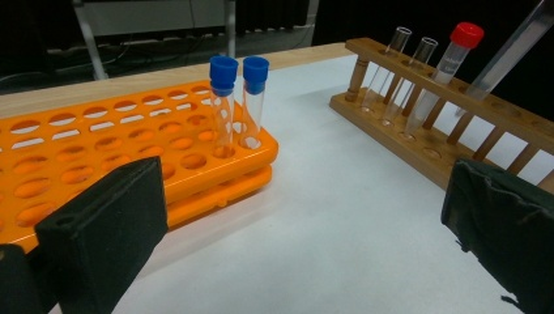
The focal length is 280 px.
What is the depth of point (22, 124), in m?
0.208
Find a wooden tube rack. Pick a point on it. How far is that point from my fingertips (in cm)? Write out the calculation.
Where the fingertips would meet: pixel (303, 174), depth ~ 11.2 cm
Wooden tube rack: pixel (431, 149), depth ~ 29.7 cm
Ahead = object depth - fingertip depth = 29.7 - 11.2 = 18.5 cm
Right of the fingertips ~ 15.4 cm
Down from the fingertips ~ -1.4 cm
Distance = sqrt(ahead**2 + right**2 + down**2) = sqrt(18.5**2 + 15.4**2 + (-1.4)**2) = 24.1 cm
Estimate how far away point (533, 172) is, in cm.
31.4
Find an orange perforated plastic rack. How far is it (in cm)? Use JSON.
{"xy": [65, 144], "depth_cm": 19.4}
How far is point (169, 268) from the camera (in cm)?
18.6
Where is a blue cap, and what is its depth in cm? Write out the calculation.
Pixel: (256, 64)
Opposite edges: (256, 56), (256, 93)
Apparent size = 93 - 56 = 37 px
Actual size ~ 2.3 cm
Distance from the camera = focal length * actual size / apparent size = 280 * 2.3 / 37 = 17.4 cm
